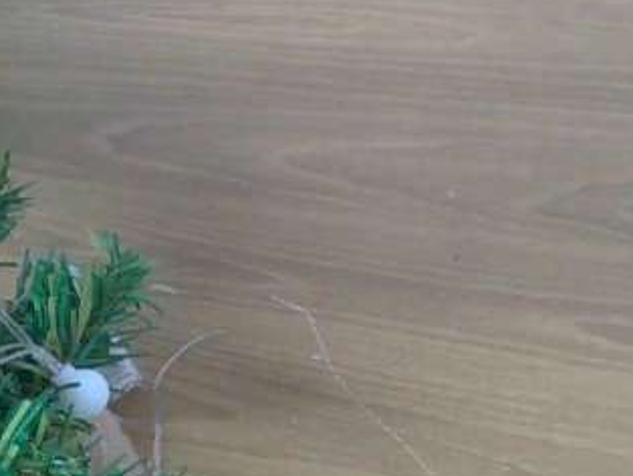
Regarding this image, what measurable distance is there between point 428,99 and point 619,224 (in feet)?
0.39

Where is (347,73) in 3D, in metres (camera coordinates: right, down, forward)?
(0.017, -0.093, 0.450)

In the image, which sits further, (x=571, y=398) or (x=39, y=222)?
(x=39, y=222)

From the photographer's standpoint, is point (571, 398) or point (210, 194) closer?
point (571, 398)

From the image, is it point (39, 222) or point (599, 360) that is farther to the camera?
point (39, 222)

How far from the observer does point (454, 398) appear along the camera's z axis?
35.7 centimetres

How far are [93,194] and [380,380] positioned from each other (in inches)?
7.81

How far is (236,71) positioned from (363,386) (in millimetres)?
207

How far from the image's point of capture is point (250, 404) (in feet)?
1.23

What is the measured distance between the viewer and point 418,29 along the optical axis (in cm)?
45.5

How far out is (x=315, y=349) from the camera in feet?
1.25

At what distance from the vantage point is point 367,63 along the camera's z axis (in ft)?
1.48

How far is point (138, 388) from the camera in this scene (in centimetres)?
38.9

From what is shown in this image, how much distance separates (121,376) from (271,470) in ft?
0.29

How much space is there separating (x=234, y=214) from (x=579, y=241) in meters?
0.17

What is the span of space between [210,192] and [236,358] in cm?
9.8

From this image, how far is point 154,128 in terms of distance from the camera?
461 millimetres

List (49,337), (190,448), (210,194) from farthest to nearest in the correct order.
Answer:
(210,194) > (190,448) > (49,337)

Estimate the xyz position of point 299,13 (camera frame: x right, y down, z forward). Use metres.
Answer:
(-0.011, -0.135, 0.478)

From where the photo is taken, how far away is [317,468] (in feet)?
1.16

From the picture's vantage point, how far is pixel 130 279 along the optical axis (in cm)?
26.5

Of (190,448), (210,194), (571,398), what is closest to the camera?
(571,398)

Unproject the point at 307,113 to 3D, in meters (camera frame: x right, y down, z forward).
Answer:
(-0.005, -0.069, 0.443)
